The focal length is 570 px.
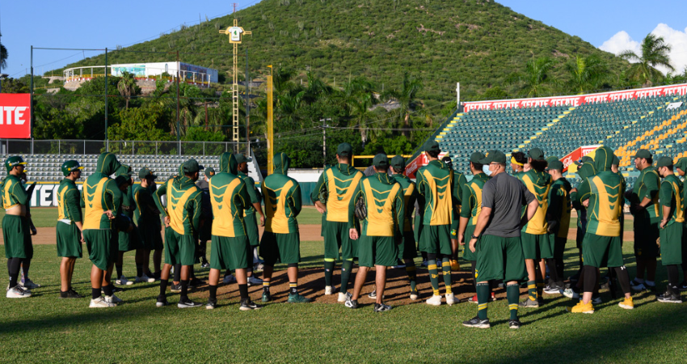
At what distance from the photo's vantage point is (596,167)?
7.68 meters

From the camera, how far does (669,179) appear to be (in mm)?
8219

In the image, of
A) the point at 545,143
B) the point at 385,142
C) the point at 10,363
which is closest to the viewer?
the point at 10,363

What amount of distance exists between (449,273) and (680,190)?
3.60 metres

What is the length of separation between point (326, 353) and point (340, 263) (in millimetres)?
6696

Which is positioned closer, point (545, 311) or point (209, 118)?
point (545, 311)

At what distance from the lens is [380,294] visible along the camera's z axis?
24.7 ft

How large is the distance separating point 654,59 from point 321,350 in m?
53.5

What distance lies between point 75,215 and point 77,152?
3081 centimetres

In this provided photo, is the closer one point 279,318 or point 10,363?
point 10,363

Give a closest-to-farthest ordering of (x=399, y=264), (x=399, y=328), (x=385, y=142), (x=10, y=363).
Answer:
1. (x=10, y=363)
2. (x=399, y=328)
3. (x=399, y=264)
4. (x=385, y=142)

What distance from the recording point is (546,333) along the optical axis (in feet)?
20.9

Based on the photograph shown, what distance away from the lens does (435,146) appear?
8312mm

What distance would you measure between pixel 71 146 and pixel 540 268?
34.3 m

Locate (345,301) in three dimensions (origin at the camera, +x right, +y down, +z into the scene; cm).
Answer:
(3, 166, 798)

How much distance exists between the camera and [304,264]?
12.3 metres

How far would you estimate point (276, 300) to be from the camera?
8.34 meters

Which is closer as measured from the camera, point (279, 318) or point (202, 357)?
point (202, 357)

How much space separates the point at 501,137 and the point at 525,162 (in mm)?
33514

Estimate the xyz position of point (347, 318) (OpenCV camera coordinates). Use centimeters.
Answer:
(6, 170, 716)

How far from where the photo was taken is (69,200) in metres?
8.15

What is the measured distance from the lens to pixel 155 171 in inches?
1426

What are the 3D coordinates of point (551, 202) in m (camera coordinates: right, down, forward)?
(3.03, 0.30, 8.36)
